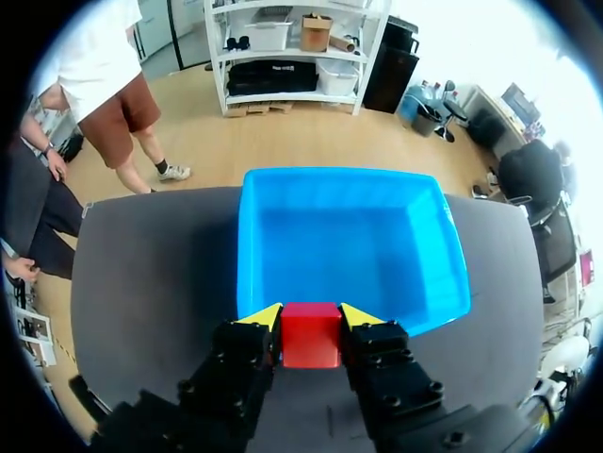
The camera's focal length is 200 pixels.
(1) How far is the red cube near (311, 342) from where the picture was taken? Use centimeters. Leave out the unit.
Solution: 9.1
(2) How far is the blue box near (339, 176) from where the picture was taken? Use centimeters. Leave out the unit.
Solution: 19.3
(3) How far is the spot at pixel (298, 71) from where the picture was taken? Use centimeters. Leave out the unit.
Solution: 116.0
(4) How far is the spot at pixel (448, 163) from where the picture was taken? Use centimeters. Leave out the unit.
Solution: 137.4
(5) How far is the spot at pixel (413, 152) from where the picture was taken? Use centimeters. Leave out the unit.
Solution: 134.0
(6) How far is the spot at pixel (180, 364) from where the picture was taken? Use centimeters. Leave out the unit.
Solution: 16.1
